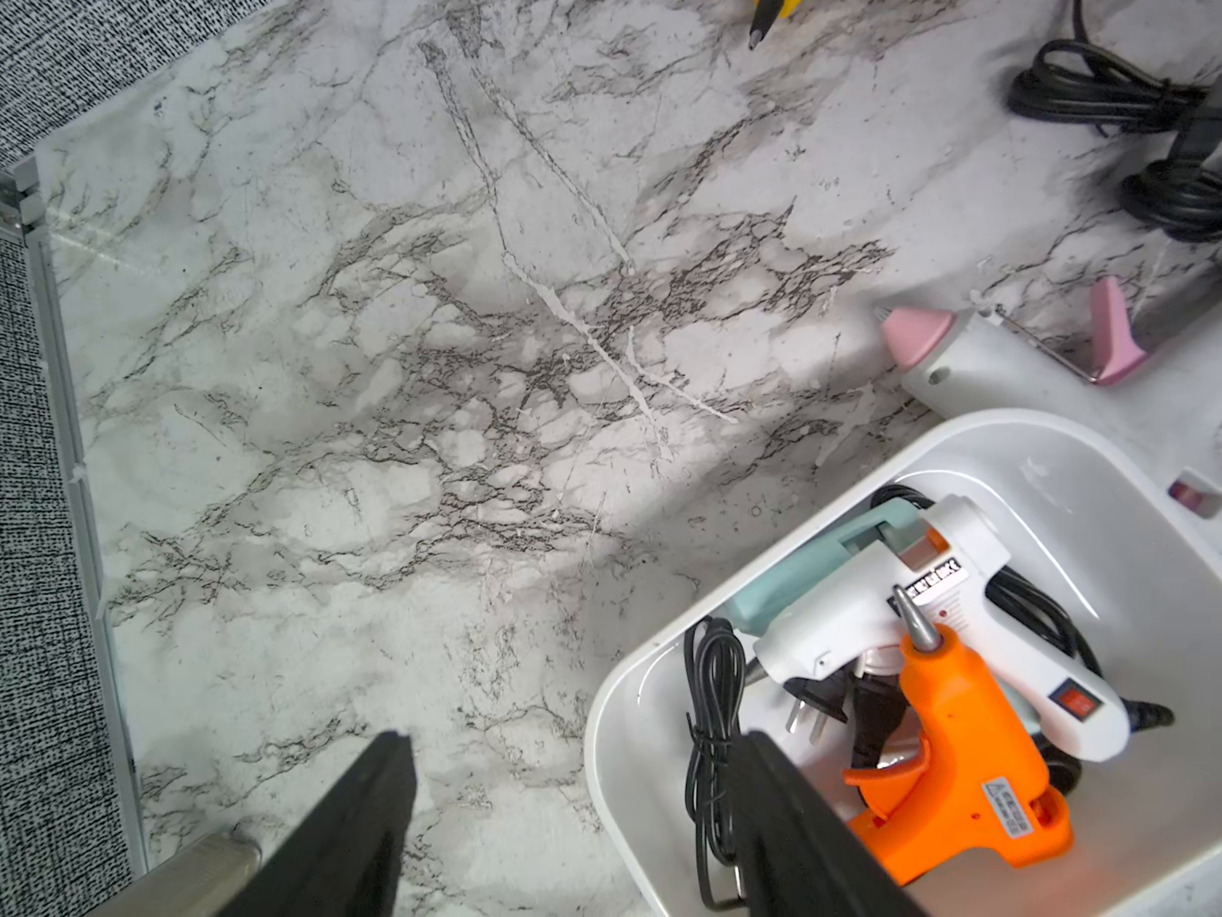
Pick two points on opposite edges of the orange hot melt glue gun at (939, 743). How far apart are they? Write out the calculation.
Physical size: about 6.6 cm
Opposite edges: (862, 792), (1007, 701)
Size in pixels = sqrt((1007 - 862)^2 + (792 - 701)^2) = 171 px
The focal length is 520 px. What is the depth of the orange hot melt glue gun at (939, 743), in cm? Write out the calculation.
Depth = focal length * physical size / size in pixels = 520 * 6.6 / 171 = 20.1 cm
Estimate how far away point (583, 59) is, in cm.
30.6
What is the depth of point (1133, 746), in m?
0.21
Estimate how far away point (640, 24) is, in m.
0.30
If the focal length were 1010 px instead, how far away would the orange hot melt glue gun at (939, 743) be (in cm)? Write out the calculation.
Depth = focal length * physical size / size in pixels = 1010 * 6.6 / 171 = 39.0 cm
